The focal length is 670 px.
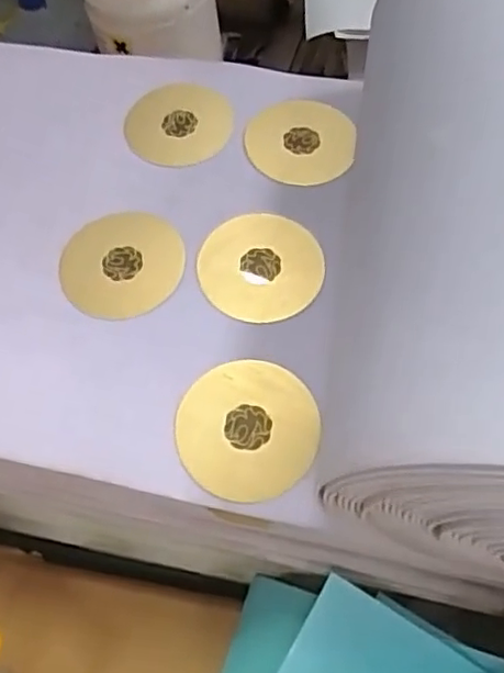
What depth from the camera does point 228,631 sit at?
1.110ft

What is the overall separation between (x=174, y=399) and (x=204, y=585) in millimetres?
133

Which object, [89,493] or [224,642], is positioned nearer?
[89,493]

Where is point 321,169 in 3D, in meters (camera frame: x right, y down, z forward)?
(0.036, -0.089, 0.347)

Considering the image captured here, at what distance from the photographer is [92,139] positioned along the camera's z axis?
0.364m

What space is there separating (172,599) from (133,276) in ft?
0.548

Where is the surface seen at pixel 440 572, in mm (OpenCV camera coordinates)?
(76, 95, 278)

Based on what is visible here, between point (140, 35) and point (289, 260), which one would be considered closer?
point (289, 260)

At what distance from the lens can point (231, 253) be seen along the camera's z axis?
1.050ft

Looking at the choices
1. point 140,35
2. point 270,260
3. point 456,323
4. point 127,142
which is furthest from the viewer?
point 456,323

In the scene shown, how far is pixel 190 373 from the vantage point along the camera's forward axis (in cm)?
29.4

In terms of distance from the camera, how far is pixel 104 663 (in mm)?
339

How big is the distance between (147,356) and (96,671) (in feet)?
0.534

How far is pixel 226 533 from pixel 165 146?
0.201 m

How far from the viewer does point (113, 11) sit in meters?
0.450

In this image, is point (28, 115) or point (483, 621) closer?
point (483, 621)

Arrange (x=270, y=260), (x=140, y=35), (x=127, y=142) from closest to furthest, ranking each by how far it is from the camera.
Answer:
(x=270, y=260)
(x=127, y=142)
(x=140, y=35)

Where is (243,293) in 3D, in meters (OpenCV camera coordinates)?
(-0.004, -0.021, 0.315)

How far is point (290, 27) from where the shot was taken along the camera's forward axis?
0.564m

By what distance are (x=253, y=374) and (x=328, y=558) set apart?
8.5 centimetres

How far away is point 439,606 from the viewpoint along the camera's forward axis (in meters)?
0.302

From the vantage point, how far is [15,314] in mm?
317

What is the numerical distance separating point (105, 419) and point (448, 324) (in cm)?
32.5
